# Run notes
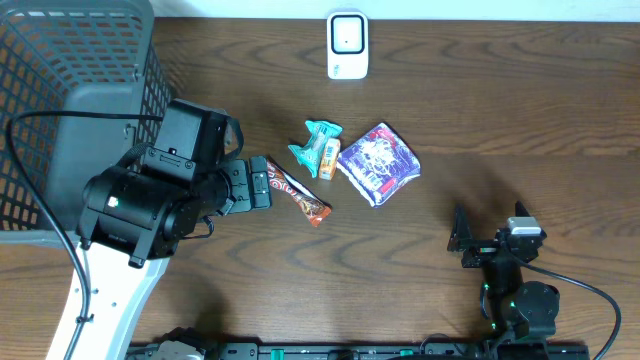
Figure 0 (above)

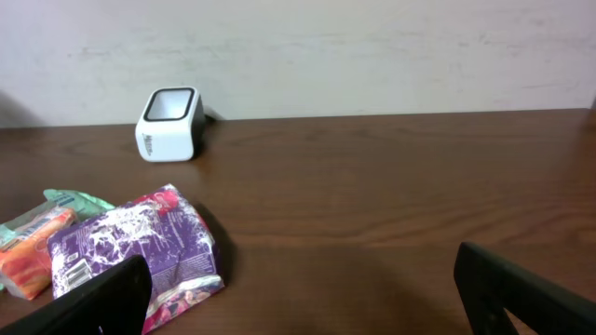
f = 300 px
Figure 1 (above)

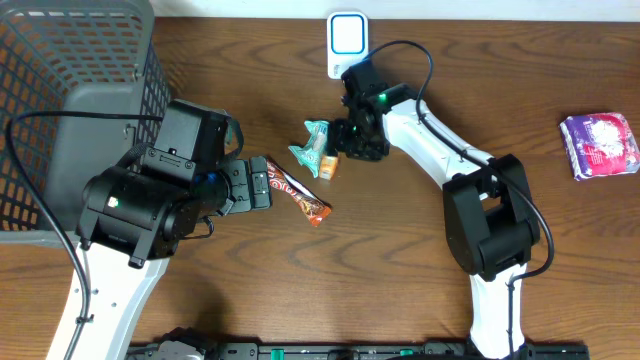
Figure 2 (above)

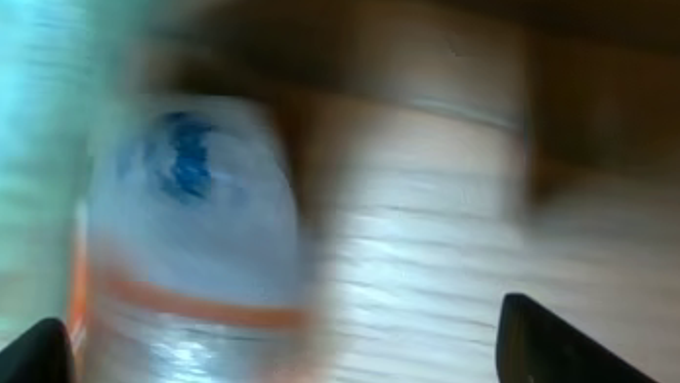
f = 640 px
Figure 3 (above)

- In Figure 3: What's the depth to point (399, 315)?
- ~0.128 m
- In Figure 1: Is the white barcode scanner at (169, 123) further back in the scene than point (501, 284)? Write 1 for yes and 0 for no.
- 1
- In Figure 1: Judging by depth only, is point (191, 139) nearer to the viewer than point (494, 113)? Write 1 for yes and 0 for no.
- 1
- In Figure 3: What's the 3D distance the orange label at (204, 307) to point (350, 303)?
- ~0.037 m
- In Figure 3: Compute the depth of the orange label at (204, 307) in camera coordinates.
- ~0.100 m
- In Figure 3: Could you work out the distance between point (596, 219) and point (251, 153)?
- ~0.058 m
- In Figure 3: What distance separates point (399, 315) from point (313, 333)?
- ~0.019 m
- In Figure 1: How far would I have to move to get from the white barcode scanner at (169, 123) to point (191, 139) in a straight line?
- ~0.040 m
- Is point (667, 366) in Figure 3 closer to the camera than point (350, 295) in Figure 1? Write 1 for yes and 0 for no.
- 1
